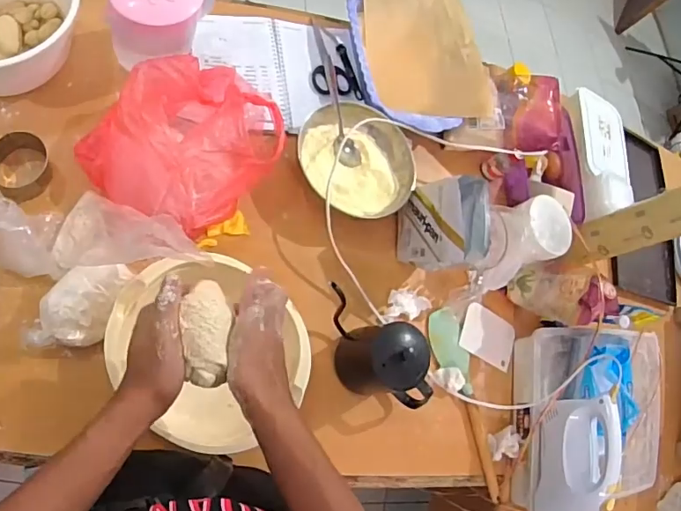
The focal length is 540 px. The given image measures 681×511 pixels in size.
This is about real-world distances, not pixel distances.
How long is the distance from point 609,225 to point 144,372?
74.3 centimetres

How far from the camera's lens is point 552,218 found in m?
0.75

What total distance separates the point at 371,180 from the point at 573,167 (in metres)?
0.43

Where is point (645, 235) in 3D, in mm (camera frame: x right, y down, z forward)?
(492, -51, 763)

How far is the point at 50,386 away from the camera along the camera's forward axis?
0.58 meters

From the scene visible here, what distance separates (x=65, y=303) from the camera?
55.9cm

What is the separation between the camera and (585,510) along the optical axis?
0.66 metres

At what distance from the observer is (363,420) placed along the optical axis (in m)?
0.73

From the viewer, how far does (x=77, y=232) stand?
1.999ft

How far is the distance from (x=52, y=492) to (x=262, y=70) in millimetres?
650

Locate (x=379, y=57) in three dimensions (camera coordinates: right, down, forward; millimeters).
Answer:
(77, -309, 815)

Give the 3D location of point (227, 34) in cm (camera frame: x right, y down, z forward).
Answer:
(-15.4, -34.9, 78.9)

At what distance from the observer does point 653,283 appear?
1.05m

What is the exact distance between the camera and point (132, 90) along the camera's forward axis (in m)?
0.60

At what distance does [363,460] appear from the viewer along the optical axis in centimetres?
71.1

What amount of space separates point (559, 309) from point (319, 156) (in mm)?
421
